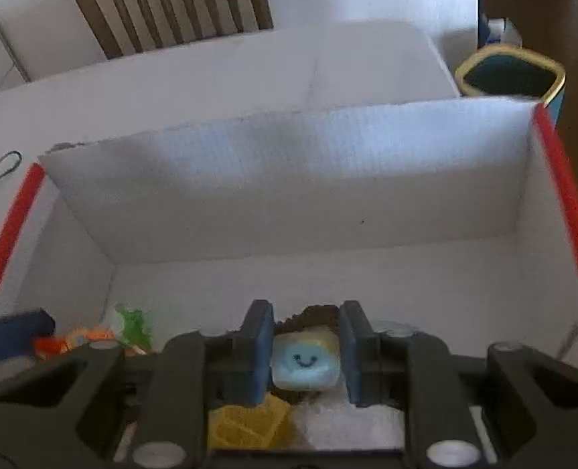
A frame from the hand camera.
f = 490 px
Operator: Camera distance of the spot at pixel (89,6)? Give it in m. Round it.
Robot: Somewhere near 1.03 meters.
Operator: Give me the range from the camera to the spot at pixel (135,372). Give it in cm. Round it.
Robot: Looks like 9 centimeters.
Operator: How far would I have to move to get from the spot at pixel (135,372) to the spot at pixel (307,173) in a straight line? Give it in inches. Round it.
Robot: My estimate is 8 inches.
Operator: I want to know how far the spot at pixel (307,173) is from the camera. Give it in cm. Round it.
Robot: I'd estimate 27 centimeters.
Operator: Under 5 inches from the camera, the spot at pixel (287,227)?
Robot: nope
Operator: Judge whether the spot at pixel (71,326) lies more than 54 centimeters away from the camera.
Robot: nope
